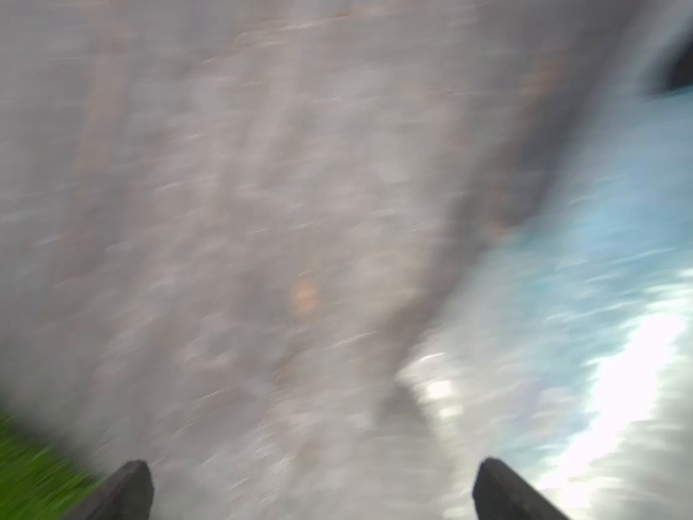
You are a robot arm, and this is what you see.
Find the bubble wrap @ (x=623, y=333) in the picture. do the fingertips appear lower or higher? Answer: In the picture, the fingertips appear lower than the bubble wrap @ (x=623, y=333).
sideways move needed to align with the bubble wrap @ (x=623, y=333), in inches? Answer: Estimate: 6.5 inches to the right.
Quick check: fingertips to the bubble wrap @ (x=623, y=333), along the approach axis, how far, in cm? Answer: About 8.2 centimetres along the axis.
